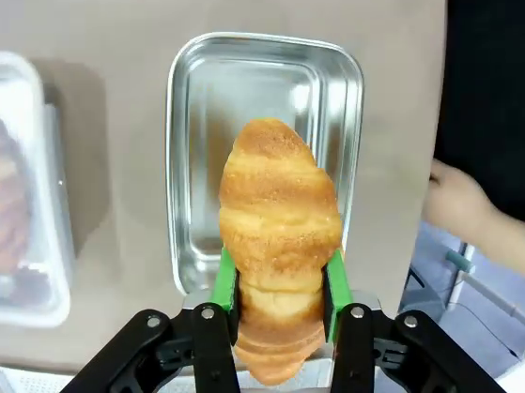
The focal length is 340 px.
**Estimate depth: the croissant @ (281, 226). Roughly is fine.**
That's 5 in.

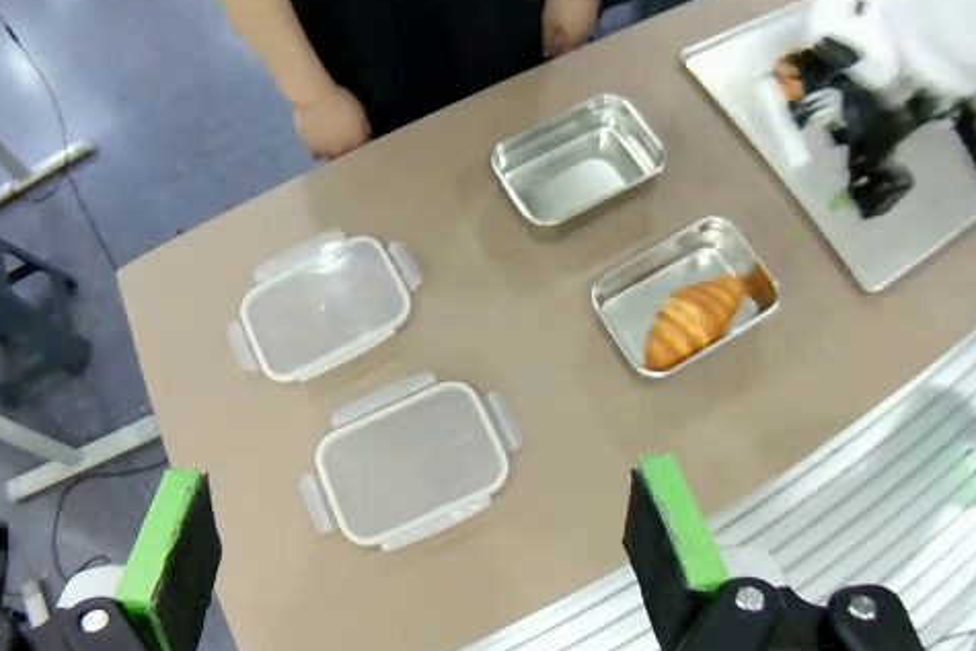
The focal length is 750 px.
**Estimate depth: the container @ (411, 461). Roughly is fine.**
That's 30 in.

